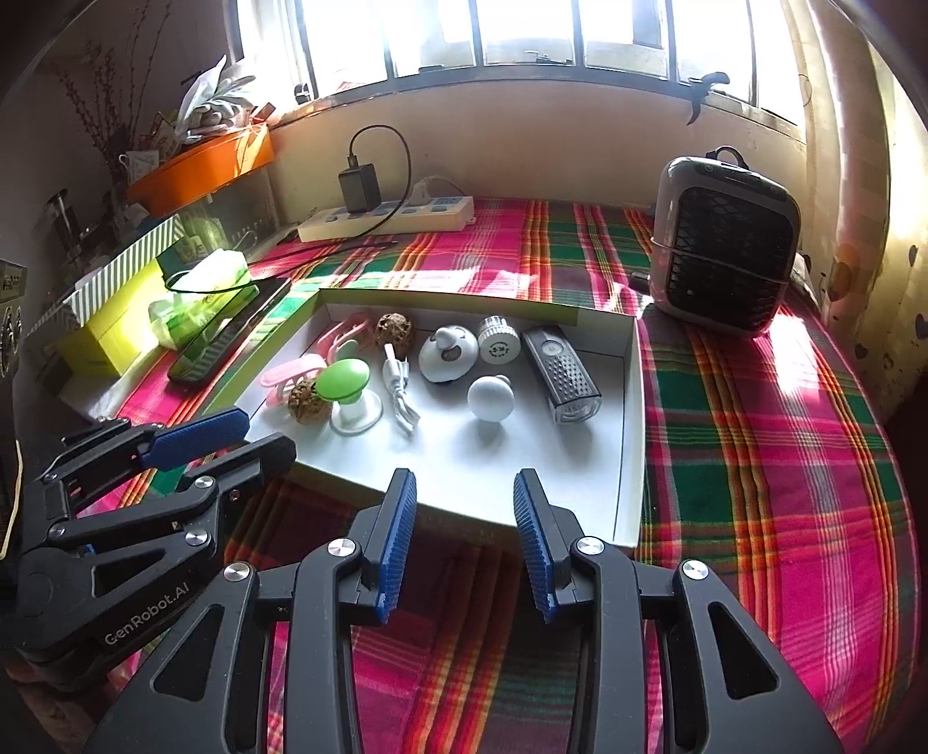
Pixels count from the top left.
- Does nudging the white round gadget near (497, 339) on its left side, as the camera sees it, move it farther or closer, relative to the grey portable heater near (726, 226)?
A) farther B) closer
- B
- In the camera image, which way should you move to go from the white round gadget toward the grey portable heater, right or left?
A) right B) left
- A
